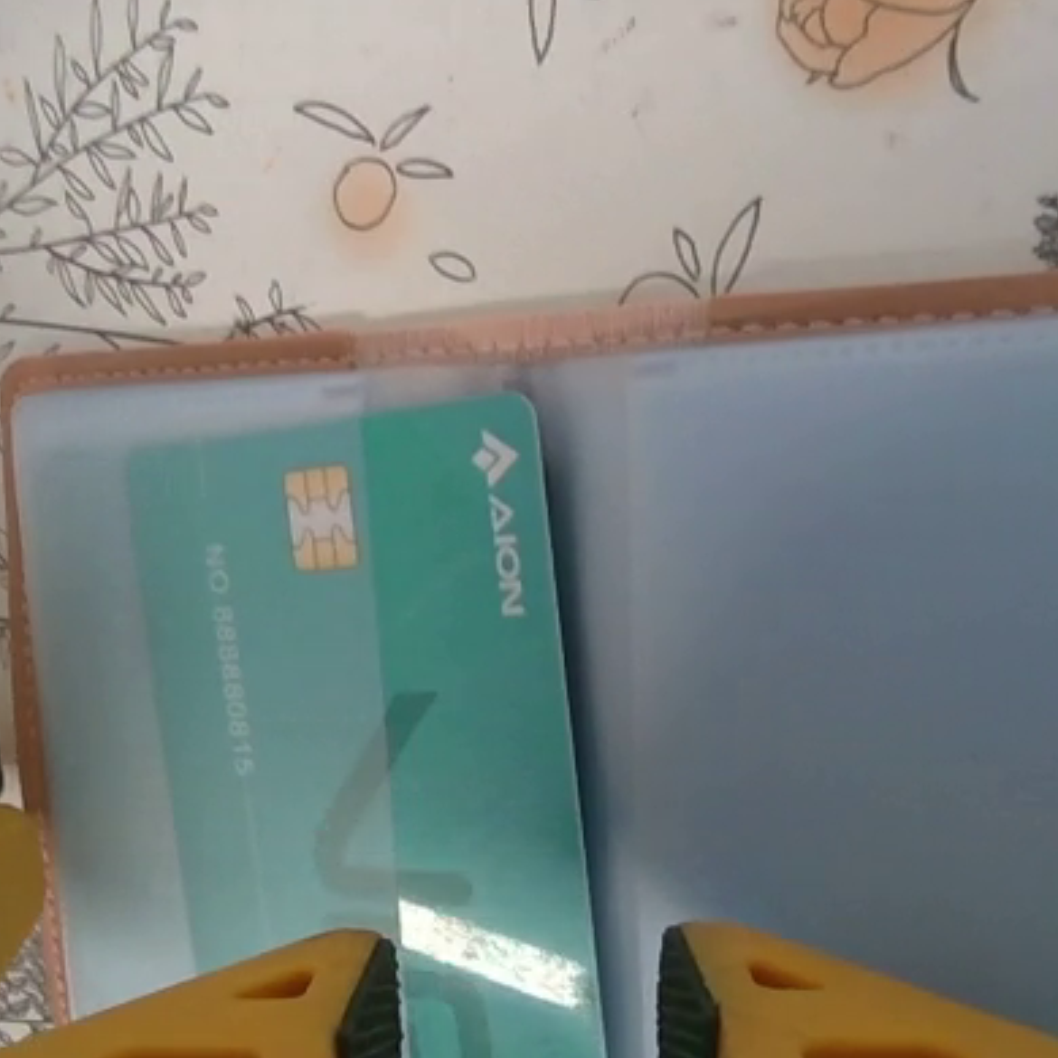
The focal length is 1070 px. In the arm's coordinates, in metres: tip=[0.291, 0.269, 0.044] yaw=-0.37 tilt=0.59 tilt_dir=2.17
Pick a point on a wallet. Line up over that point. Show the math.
Wallet: at (736, 313)
Going straight down, the gripper lands at: (622, 894)
Gap right in the picture ≈ 0.008 m
Gap up in the picture ≈ 0.059 m
Picture right, in the arm's axes = (cos(yaw), sin(yaw)) = (cos(-0.37), sin(-0.37)) = (0.932, -0.362)
Picture up, in the arm's axes = (-sin(yaw), cos(yaw)) = (0.362, 0.932)
Move = gap right × picture right + gap up × picture up = 0.008 × (0.932, -0.362) + 0.059 × (0.362, 0.932) = (0.029, 0.052) m
Target = tip + move = (0.291, 0.269) + (0.029, 0.052) = (0.320, 0.321) m
Length of the move = √(0.029² + 0.052²) = 0.060 m
Lined up to begin with (within 0.02 m)? 0.060 ≥ 0.02, so no
